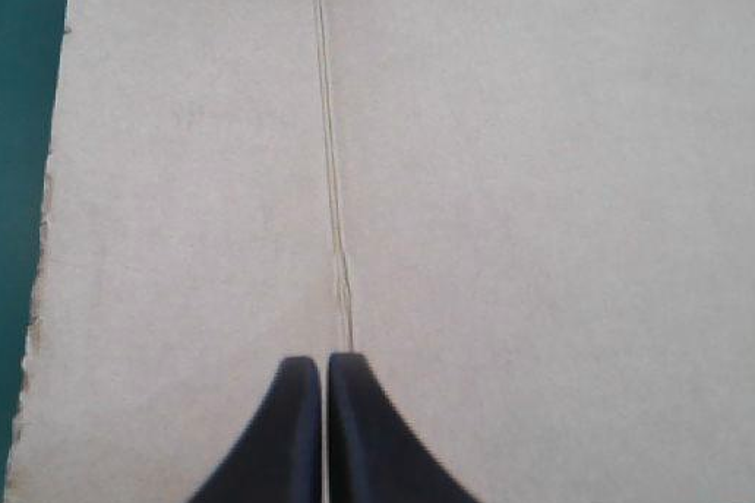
How far are the pincers' tips from the box at pixel 512,196?

15.1 cm

